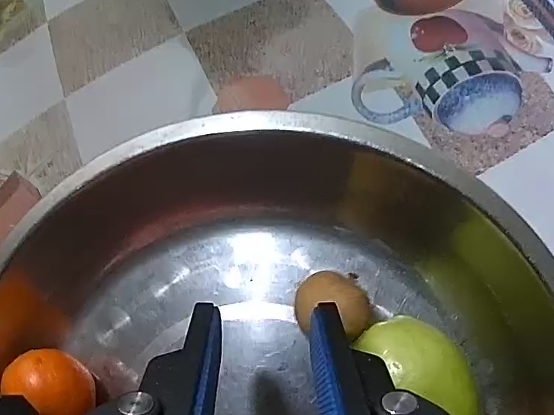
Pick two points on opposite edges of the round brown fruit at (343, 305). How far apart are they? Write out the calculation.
True size: about 2.4 cm
Endpoints: (295, 298), (370, 309)
Size in the image = sqrt((370 - 295)^2 + (309 - 298)^2) = 76 px
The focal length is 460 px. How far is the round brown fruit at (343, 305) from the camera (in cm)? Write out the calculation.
Distance = focal length * true size / size in the image = 460 * 2.4 / 76 = 14.5 cm
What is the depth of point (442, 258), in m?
0.15
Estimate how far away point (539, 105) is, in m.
0.17
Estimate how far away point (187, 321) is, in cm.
16.8
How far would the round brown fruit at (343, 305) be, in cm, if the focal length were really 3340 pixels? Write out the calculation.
Distance = focal length * true size / size in the image = 3340 * 2.4 / 76 = 105.5 cm
